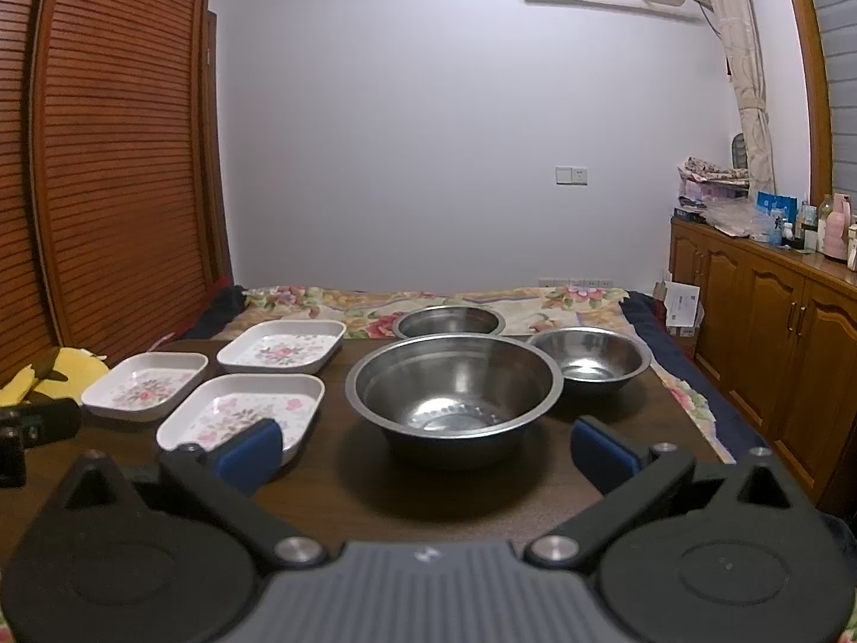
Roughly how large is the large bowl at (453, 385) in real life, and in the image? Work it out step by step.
True span ~ 15.4 cm
Opposite edges: (349, 401), (557, 401)
Span in the image = 557 - 349 = 208 px
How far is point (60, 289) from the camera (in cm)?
76.3
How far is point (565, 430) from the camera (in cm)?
36.8
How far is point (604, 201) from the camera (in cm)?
216.9
